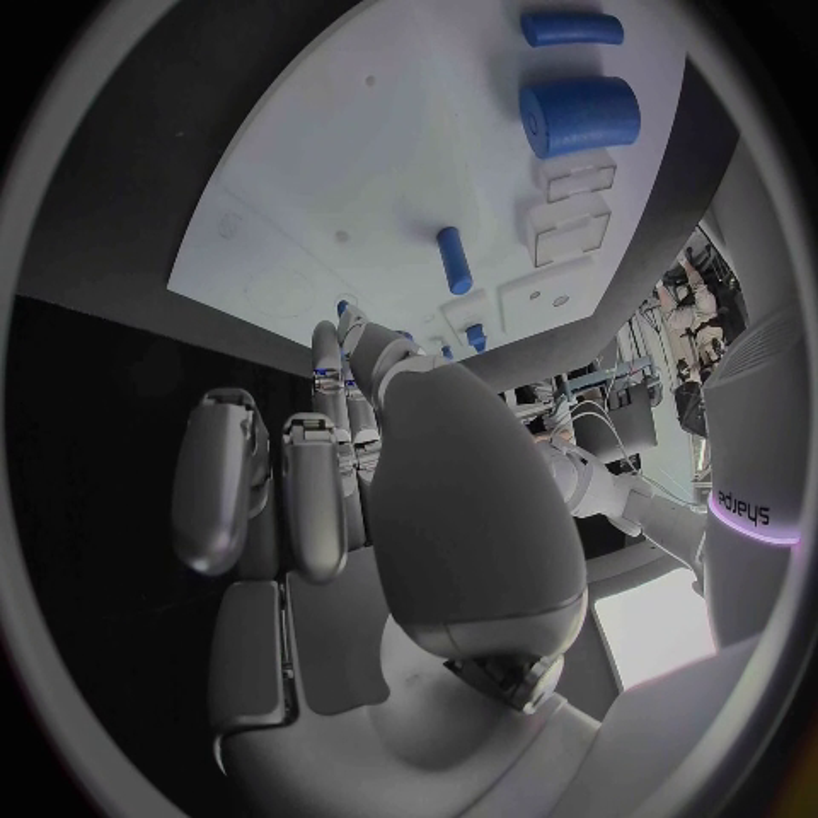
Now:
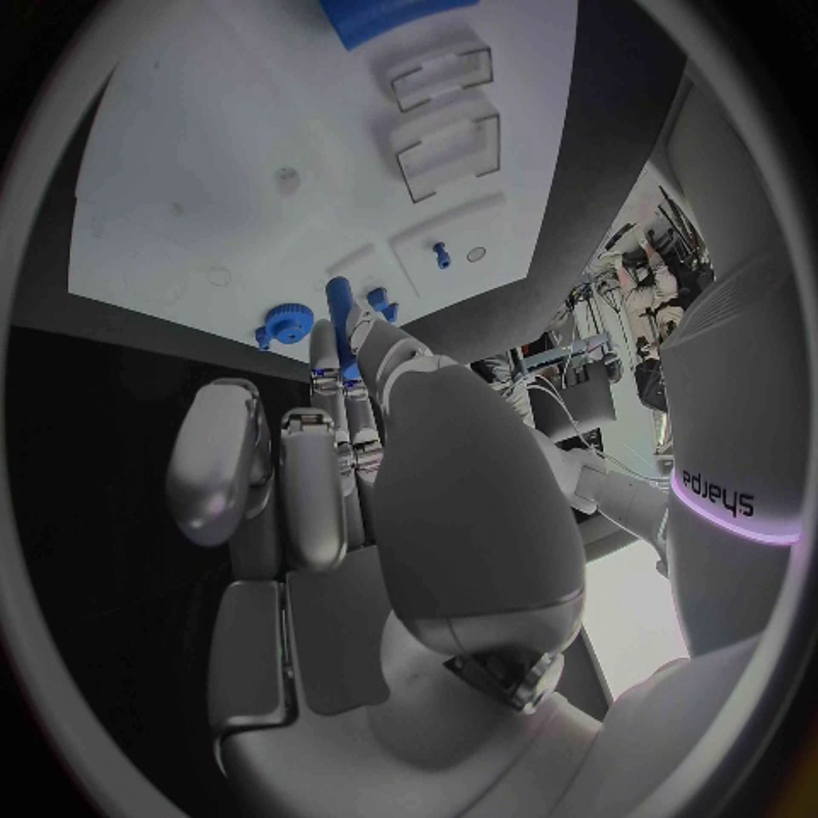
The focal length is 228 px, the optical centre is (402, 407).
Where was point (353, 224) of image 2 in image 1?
[477, 272]
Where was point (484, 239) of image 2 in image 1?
[570, 290]
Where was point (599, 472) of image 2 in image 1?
[644, 496]
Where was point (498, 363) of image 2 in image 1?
[541, 384]
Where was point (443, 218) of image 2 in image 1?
[545, 274]
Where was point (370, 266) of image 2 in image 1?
[477, 306]
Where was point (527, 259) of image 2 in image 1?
[595, 303]
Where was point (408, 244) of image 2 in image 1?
[513, 292]
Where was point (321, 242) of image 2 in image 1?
[446, 284]
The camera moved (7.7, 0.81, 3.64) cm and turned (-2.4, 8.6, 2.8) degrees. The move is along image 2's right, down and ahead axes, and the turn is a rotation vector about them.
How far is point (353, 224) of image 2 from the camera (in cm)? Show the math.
Same point in image 1: (477, 272)
Lens distortion: too large to triangulate
Estimated depth ≈ 16.5 cm
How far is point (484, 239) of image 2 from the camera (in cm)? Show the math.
Same point in image 1: (570, 290)
Lens distortion: too large to triangulate
Estimated depth ≈ 21.2 cm
